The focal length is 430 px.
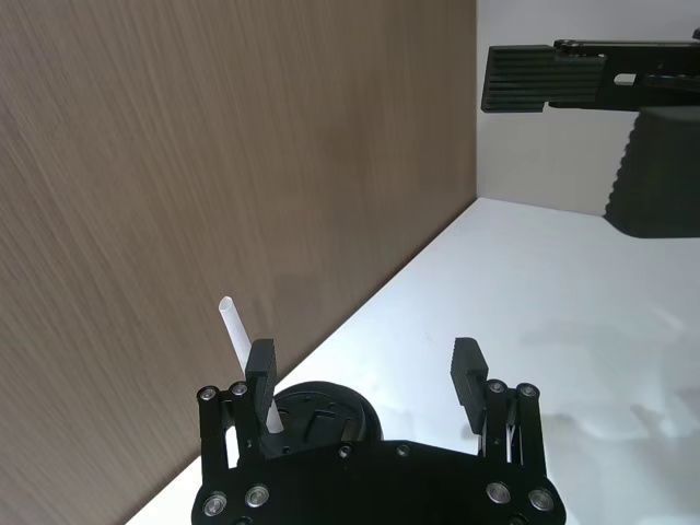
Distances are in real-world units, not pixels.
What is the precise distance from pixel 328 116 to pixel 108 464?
34.7cm

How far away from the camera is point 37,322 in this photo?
0.864 ft

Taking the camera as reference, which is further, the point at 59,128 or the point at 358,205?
the point at 358,205

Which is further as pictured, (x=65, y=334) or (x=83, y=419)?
(x=83, y=419)

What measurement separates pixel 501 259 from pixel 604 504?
0.326 meters

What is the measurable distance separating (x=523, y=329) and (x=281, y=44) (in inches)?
14.43

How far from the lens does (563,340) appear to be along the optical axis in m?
0.440

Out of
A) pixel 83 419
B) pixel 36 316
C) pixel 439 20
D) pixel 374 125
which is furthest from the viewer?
pixel 439 20

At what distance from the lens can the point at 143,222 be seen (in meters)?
0.301

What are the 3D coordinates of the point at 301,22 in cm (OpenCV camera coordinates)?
(-4.0, -20.3, 35.9)

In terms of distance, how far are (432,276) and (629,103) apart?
43.4 cm

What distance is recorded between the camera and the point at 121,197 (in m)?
0.284

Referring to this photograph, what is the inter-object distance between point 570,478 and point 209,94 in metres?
0.394

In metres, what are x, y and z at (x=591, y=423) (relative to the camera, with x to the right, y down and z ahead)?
(0.204, 0.134, 0.358)

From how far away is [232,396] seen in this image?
0.520 feet

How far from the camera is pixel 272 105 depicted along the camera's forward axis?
1.177 feet

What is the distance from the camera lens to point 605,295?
0.487m

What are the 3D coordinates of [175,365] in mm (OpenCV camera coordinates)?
(-142, 83, 350)

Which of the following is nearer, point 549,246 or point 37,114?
point 37,114

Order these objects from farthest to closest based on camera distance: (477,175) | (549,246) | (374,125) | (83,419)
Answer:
(477,175) → (549,246) → (374,125) → (83,419)

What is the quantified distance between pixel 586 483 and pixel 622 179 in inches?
13.09

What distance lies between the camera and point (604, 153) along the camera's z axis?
1.901 ft

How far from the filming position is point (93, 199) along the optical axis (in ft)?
0.890
